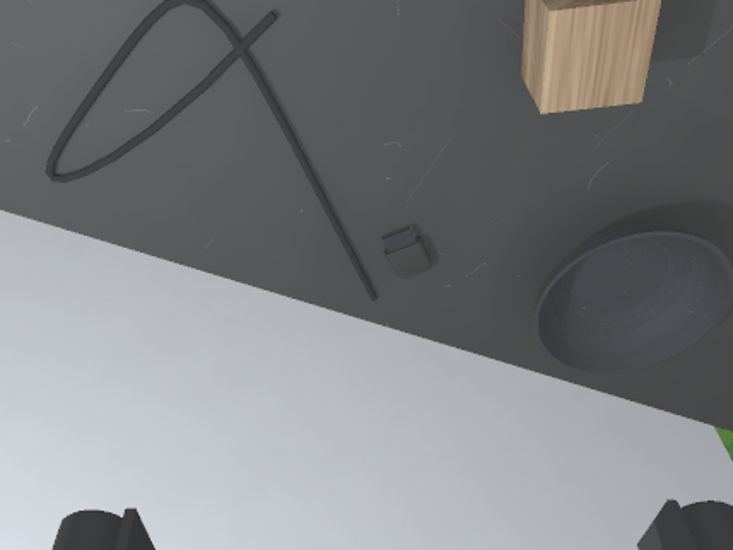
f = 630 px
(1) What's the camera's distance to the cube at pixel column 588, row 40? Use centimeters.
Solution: 29.6 cm
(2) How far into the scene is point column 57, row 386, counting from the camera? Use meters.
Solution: 0.553 m
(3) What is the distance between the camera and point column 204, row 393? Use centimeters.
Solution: 61.3 cm
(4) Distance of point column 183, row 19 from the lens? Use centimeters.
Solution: 33.2 cm
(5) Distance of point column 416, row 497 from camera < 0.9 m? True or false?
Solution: true
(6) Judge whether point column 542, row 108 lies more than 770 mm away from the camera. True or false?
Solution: false
